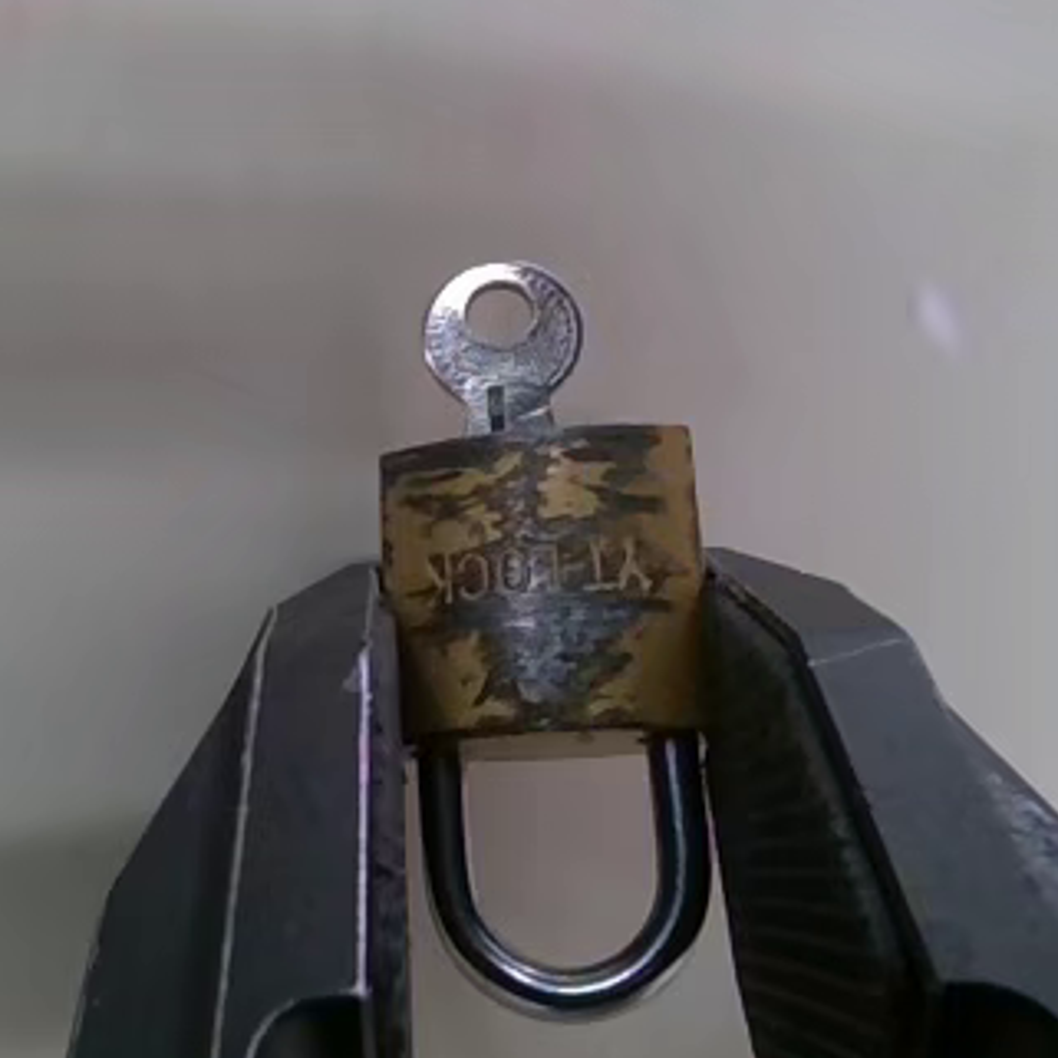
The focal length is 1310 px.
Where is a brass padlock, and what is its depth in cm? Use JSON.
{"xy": [545, 568], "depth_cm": 9.0}
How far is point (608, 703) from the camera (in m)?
0.09
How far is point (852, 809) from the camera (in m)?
0.07
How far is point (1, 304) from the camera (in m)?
0.11
